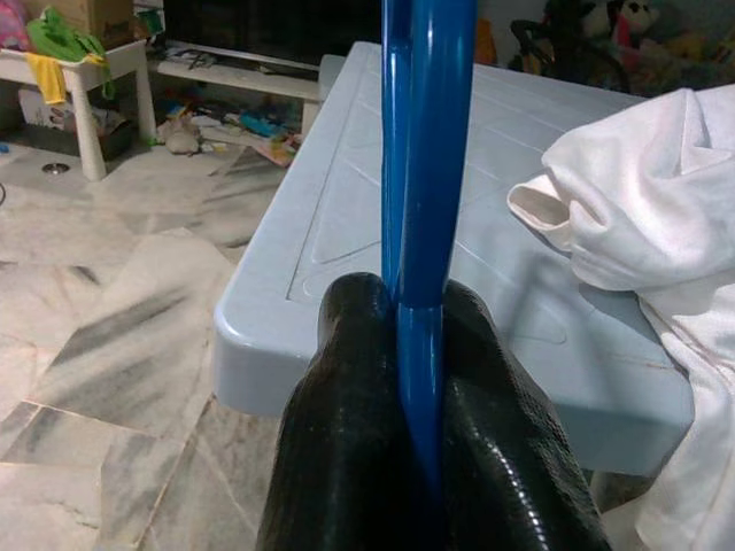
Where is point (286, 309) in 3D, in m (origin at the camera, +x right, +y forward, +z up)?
(-0.037, 0.211, -0.016)

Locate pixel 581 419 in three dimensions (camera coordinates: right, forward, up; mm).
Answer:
(92, 200, -63)

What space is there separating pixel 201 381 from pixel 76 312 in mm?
398

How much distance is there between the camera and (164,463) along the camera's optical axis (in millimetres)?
911

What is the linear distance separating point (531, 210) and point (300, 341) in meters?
0.210

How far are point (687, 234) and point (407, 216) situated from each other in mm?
220

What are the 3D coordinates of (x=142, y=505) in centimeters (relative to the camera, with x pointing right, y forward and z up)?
(-41.1, 84.4, -42.4)

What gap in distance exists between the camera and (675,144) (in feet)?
0.864

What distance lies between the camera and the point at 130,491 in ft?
2.816

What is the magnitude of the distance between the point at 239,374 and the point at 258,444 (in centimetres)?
85.7

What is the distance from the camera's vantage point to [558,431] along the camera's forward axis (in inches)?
2.37

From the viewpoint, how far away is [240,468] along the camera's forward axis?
929 mm

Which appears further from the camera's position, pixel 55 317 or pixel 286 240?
pixel 55 317

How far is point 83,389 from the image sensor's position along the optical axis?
3.309 ft

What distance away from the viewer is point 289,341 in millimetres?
197

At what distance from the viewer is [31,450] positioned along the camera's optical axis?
2.917 feet

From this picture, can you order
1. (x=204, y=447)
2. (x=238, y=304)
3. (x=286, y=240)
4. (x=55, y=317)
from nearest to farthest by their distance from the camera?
(x=238, y=304)
(x=286, y=240)
(x=204, y=447)
(x=55, y=317)

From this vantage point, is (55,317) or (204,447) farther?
(55,317)

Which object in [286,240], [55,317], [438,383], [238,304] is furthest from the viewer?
[55,317]

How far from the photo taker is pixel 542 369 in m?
0.211

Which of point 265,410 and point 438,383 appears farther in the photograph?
point 265,410

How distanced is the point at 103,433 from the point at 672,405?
3.372 feet

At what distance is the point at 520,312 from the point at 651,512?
0.108 metres
